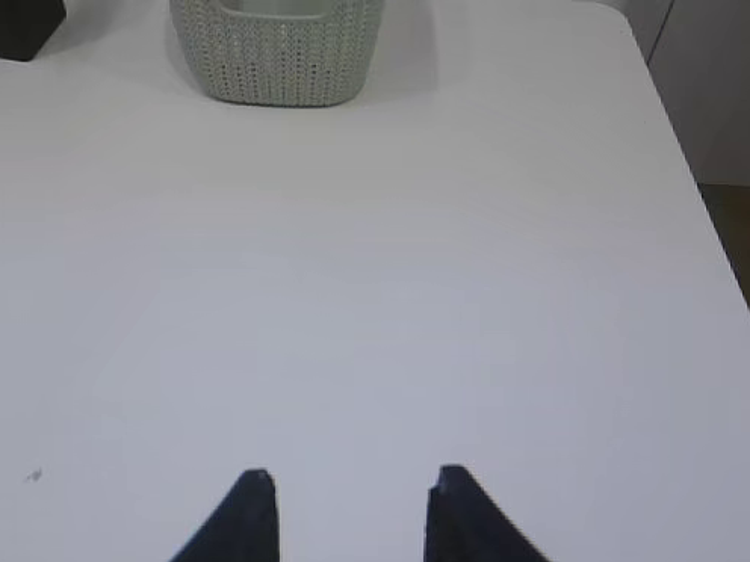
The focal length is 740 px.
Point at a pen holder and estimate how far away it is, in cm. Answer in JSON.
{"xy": [254, 52], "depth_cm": 50.2}
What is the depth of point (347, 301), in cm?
43.5
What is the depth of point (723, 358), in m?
0.426
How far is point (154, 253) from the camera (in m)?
0.449
